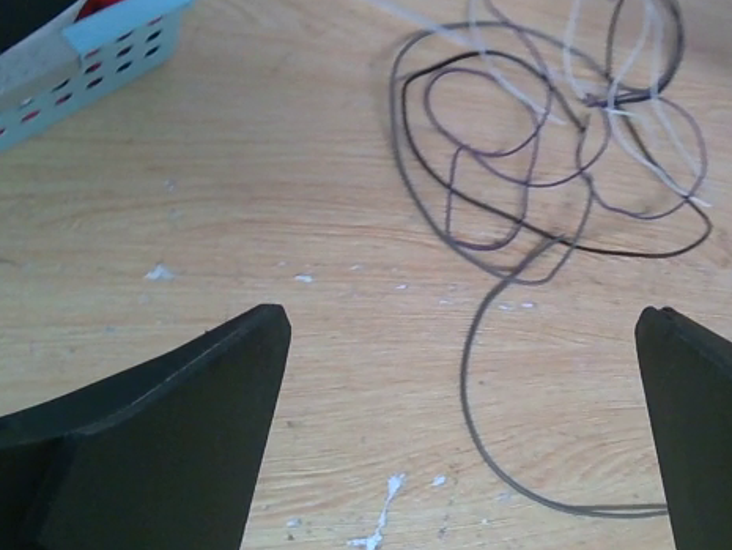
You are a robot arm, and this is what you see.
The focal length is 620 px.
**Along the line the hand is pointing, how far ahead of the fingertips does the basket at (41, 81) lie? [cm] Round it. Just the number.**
10

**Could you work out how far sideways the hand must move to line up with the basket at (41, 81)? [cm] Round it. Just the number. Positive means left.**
14

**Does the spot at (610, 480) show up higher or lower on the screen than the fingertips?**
lower

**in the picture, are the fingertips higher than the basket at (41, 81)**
no

